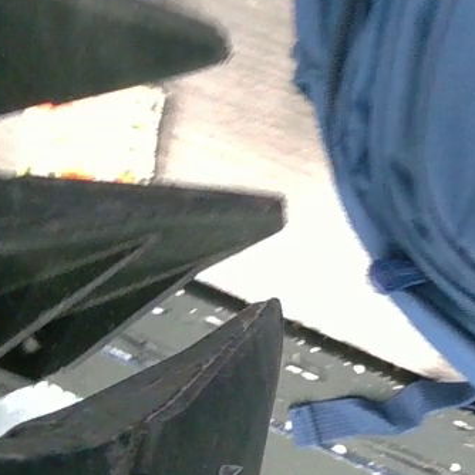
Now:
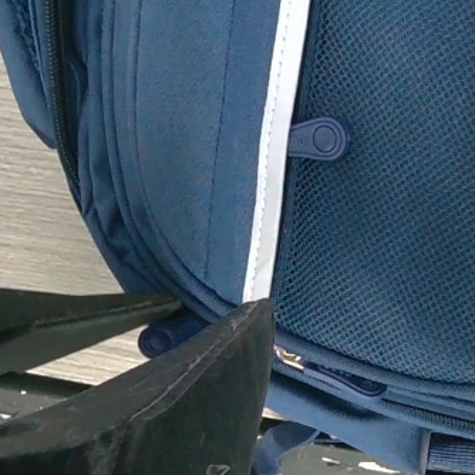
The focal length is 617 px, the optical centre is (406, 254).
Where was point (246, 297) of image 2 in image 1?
out of view
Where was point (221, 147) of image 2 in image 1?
out of view
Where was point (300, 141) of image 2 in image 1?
out of view
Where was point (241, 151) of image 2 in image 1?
out of view
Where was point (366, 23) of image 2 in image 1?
out of view
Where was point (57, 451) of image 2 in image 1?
on the gripper
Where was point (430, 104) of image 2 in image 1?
out of view
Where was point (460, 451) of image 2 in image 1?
out of view
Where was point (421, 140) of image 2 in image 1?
out of view
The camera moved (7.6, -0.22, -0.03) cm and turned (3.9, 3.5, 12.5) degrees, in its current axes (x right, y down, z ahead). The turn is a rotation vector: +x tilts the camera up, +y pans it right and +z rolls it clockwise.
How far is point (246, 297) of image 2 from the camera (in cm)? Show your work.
Match in image 1: out of view, so can't triangulate
Depth: about 21.1 cm
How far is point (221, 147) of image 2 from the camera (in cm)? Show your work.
Match in image 1: out of view, so can't triangulate
Depth: about 20.5 cm
